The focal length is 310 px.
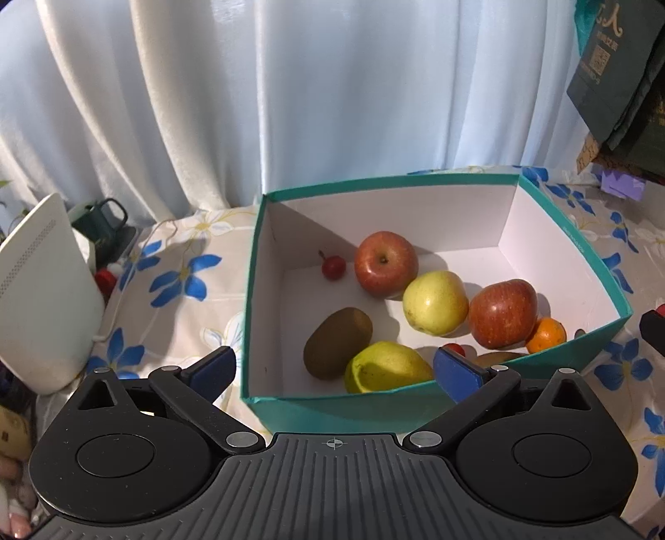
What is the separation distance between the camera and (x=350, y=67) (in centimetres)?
35.6

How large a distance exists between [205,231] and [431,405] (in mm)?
394

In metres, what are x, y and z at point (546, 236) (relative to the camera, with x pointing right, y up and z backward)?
(0.222, 0.039, -0.267)

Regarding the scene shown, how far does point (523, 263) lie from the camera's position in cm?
31.7

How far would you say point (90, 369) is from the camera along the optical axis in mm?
278

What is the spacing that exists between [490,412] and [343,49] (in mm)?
427

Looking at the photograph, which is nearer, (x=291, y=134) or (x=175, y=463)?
(x=175, y=463)

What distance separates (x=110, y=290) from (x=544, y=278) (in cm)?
55.2

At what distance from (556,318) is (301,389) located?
0.874 feet

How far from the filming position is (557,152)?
0.51 metres

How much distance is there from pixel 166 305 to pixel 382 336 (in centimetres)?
25.7

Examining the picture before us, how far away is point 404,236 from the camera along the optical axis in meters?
0.34

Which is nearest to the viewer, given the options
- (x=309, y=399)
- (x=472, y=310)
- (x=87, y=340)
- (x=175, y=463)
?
(x=175, y=463)

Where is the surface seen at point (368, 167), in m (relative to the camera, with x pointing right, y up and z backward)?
(0.058, 0.175, -0.489)

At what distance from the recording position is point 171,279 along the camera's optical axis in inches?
14.59

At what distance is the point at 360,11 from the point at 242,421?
1.602 ft

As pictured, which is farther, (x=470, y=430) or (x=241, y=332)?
(x=241, y=332)

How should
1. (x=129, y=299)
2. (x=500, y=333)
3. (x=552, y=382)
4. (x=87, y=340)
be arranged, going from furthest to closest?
(x=129, y=299) > (x=87, y=340) > (x=500, y=333) > (x=552, y=382)

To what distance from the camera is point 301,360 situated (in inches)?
10.98

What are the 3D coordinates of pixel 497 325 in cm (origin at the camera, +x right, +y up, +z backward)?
(13.5, -4.2, -22.8)

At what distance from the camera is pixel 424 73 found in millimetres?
383

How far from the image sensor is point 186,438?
0.06m

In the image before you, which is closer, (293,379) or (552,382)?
(552,382)
